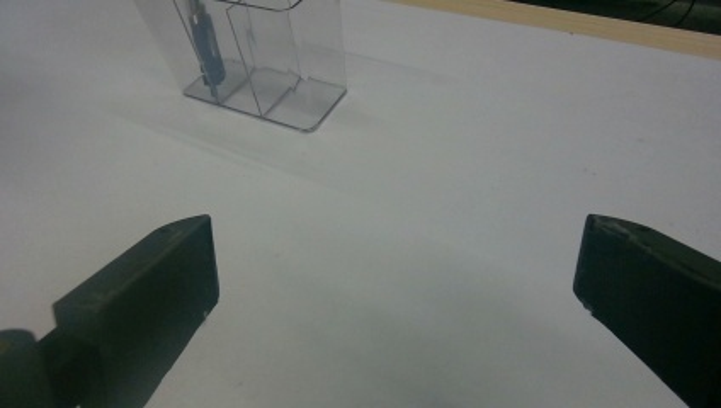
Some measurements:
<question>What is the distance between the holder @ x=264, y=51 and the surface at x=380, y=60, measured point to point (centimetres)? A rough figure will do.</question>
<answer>Around 12 cm.</answer>
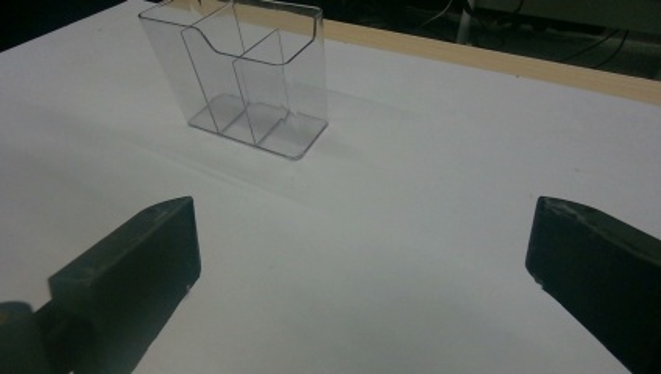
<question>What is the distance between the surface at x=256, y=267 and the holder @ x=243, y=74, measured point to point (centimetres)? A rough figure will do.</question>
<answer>Around 13 cm.</answer>
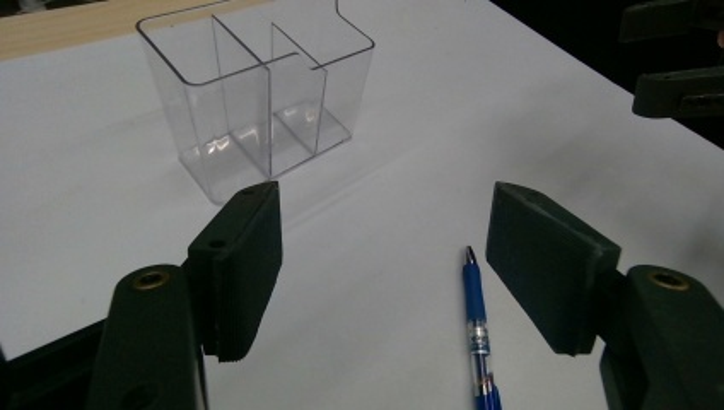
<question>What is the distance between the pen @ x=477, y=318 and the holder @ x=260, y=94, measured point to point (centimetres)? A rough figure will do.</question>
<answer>Around 19 cm.</answer>
